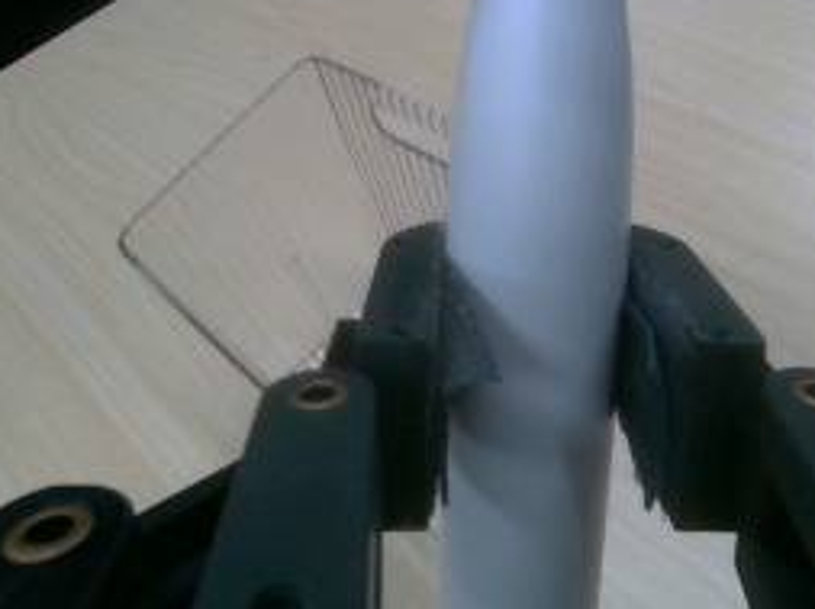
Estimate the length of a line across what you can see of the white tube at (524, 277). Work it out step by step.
Physical size ≈ 2.0 cm
Endpoints: (461, 276), (622, 279)
Apparent size = √((622 − 461)² + (279 − 276)²) = 161 px
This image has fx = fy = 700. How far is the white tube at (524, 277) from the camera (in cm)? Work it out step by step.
Depth = focal length × physical size / apparent size = 700 × 2.0 / 161 = 8.7 cm
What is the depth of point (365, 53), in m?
0.443
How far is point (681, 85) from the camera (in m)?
0.370
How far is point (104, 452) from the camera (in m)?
0.292
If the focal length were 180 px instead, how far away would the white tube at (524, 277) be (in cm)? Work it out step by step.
Depth = focal length × physical size / apparent size = 180 × 2.0 / 161 = 2.2 cm
